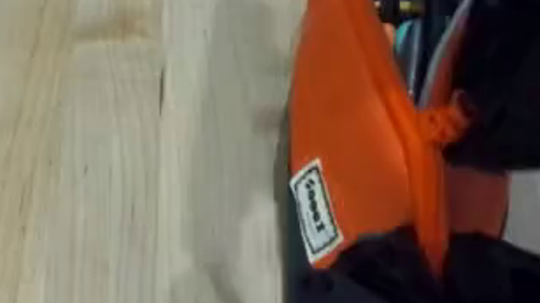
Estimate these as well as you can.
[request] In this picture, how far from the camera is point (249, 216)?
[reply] 29.1 centimeters.
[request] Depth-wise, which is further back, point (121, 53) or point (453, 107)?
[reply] Point (121, 53).
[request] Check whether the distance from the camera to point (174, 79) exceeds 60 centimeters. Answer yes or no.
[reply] No.
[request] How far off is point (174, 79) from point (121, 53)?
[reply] 3.2 centimeters.
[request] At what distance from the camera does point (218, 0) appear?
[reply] 36.5 centimeters.
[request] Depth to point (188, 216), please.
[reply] 28.9 centimeters.
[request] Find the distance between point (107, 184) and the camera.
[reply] 29.5 centimeters.
